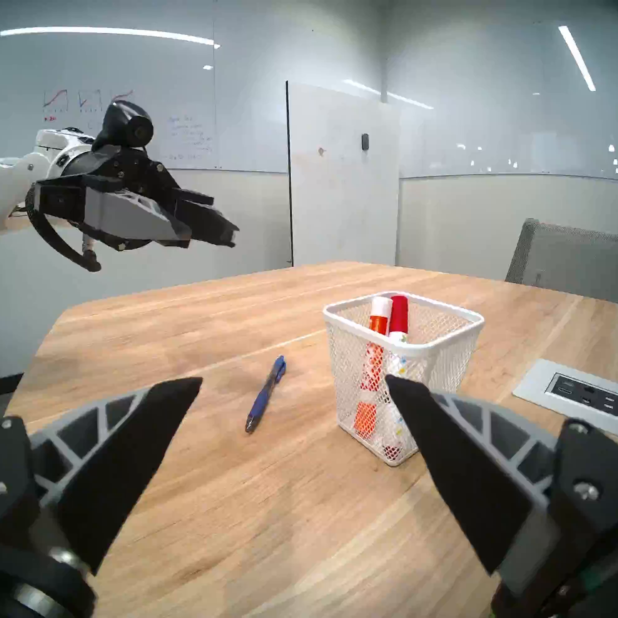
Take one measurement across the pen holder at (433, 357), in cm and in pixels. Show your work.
Real size: about 13.7 cm
Opposite edges: (355, 438), (412, 294)
Size in pixels = sqrt((412 - 355)^2 + (438 - 294)^2) = 155 px
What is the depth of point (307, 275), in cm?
89.4
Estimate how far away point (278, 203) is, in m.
2.33
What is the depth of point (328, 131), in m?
2.13
